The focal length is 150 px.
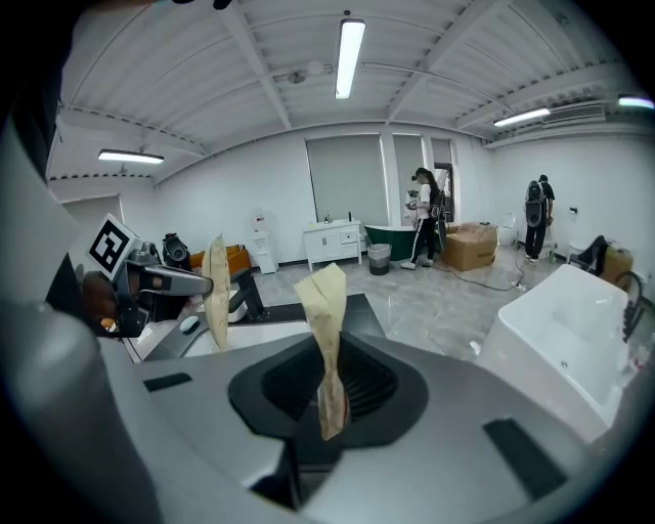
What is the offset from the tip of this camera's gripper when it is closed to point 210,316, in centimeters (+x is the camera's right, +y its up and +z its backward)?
(-19.3, -4.2, -9.7)

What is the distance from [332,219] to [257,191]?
165.3cm

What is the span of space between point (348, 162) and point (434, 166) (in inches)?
77.75

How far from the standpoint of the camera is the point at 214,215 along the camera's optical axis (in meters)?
2.871

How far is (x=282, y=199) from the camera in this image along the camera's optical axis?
9.570ft

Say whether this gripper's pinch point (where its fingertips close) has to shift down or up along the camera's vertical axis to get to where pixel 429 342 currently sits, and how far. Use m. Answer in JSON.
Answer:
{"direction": "down", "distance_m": 0.636}

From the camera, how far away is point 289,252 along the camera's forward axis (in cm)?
321.6

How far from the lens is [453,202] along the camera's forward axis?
3.135m

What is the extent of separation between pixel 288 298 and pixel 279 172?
95.31 inches

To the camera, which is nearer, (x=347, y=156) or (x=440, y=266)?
(x=440, y=266)

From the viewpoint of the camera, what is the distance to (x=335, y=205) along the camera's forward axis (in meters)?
3.069

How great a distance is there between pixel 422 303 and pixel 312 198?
8.616 feet

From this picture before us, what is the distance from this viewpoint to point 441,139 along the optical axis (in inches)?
102.64

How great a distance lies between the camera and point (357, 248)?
274.7 cm

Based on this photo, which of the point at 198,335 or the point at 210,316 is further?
the point at 198,335

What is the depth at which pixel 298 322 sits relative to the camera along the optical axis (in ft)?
1.545

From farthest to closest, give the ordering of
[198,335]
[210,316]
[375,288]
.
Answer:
1. [375,288]
2. [198,335]
3. [210,316]

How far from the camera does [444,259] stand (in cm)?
234.7

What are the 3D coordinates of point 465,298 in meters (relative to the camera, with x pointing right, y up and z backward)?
(1.506, -0.458, -1.420)

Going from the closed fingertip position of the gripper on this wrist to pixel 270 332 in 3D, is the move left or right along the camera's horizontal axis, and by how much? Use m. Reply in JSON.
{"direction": "left", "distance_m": 0.194}

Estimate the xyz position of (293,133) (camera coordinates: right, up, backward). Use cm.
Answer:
(-79.9, 249.4, -254.2)

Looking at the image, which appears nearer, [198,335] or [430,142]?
[198,335]

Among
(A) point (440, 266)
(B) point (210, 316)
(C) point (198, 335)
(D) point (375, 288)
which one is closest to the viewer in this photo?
(B) point (210, 316)

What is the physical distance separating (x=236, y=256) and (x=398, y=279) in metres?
2.962

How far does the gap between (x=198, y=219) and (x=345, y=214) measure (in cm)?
339.4

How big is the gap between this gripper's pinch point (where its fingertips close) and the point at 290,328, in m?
0.406

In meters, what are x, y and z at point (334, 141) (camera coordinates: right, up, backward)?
(0.019, 2.355, -2.688)
